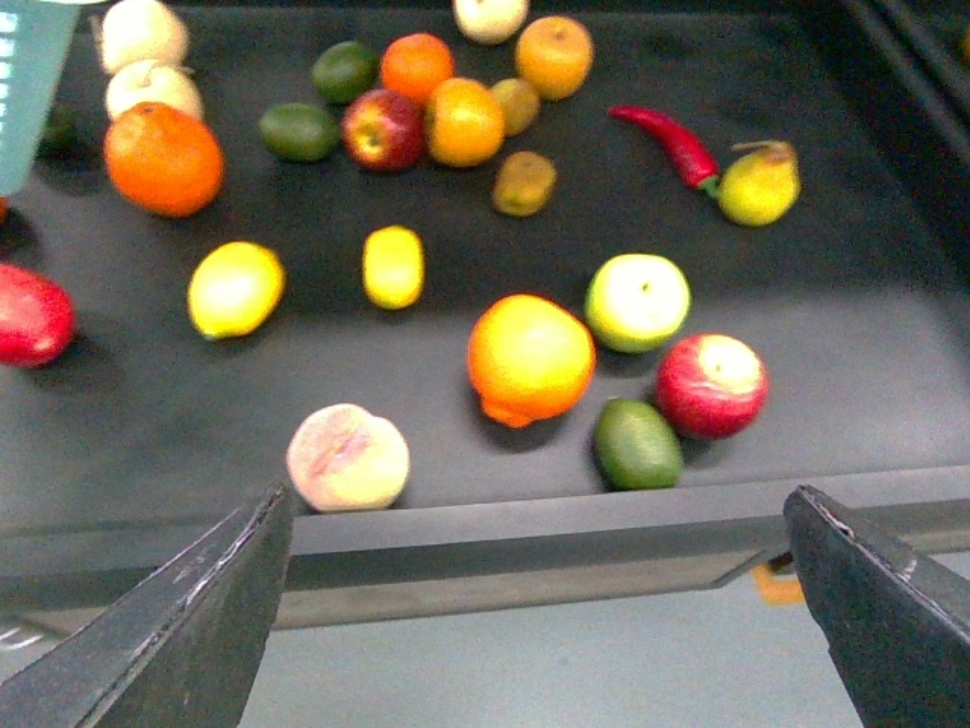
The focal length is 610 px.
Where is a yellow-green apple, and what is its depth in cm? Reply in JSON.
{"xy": [638, 296], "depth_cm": 47.4}
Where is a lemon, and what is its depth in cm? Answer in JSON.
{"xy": [237, 287], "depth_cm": 47.2}
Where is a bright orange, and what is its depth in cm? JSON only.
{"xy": [162, 155], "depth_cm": 50.8}
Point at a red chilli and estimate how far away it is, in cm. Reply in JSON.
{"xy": [694, 163], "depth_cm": 62.7}
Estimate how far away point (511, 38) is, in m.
0.732
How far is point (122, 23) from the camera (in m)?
0.591
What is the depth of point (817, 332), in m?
0.554
